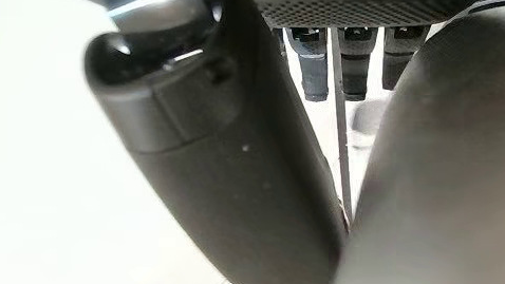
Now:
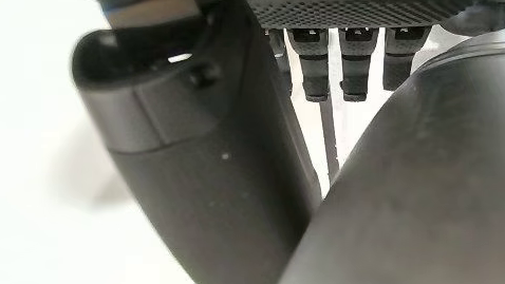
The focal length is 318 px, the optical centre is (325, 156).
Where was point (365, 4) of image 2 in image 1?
on the gripper
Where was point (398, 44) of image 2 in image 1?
on the gripper
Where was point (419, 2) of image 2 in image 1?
on the gripper
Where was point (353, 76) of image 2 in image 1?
on the gripper
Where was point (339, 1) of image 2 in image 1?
on the gripper
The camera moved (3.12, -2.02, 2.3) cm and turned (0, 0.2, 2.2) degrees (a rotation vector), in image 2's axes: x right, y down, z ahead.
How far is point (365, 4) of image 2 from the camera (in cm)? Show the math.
In image 1: it moves with the camera, so can't triangulate
Depth by eye ~ 7.1 cm
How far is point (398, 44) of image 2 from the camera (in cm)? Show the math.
In image 1: it moves with the camera, so can't triangulate
Depth by eye ~ 15.0 cm
